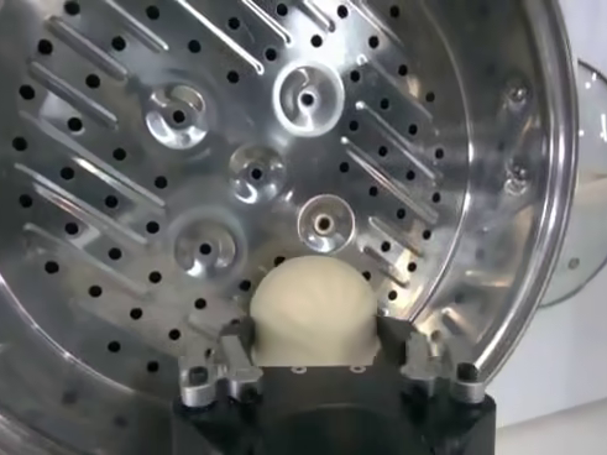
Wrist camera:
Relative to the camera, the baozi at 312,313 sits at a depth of nine inches.
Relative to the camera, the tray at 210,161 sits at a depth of nine inches.
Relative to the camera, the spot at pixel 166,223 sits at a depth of nine inches.
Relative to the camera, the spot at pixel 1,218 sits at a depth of eight inches.
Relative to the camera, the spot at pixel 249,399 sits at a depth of six inches.
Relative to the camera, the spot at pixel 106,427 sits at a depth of seven inches.
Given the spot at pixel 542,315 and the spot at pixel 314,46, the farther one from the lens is the spot at pixel 542,315.
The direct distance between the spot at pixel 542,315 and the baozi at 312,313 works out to sixteen inches.
